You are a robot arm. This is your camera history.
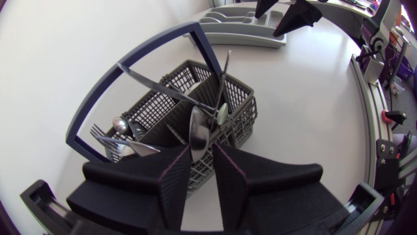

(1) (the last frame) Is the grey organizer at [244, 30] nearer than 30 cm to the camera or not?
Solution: No.
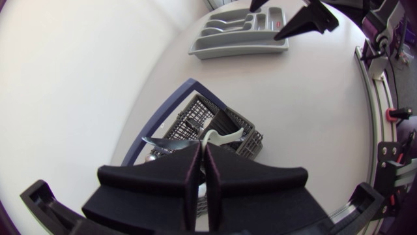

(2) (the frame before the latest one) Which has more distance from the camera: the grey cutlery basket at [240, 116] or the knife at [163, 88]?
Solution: The grey cutlery basket.
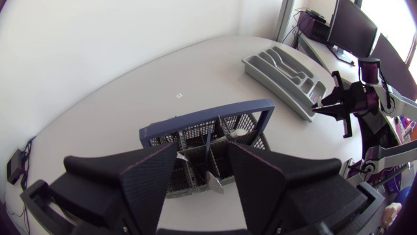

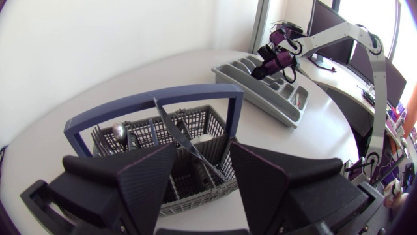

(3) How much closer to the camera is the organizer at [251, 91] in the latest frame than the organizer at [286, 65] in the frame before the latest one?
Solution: 14.7 cm.
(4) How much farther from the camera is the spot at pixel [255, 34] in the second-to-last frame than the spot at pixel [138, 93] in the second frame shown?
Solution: 31.4 cm.
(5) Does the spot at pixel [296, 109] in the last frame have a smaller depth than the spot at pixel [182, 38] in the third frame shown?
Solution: Yes.
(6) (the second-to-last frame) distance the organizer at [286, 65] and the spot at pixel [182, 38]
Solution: 52.1 cm.
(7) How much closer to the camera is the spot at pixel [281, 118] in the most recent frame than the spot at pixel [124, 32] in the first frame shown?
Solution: 15.7 cm.
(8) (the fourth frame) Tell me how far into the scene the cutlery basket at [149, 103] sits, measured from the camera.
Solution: 12.8 cm.
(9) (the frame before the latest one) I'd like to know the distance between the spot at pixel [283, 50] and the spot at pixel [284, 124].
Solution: 41.9 cm.
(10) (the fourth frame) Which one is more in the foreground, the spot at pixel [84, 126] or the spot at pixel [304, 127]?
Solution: The spot at pixel [84, 126].
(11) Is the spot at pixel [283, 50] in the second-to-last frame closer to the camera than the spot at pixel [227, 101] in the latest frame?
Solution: No.
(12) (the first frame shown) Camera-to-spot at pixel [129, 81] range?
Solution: 53.5 cm.
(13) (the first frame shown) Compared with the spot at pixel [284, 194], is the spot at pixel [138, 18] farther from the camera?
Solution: Yes.
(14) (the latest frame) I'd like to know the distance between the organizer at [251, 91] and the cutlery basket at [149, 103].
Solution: 38.4 cm.
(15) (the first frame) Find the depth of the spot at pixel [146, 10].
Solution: 63.7 cm.
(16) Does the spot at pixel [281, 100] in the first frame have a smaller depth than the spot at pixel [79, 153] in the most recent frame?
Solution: No.
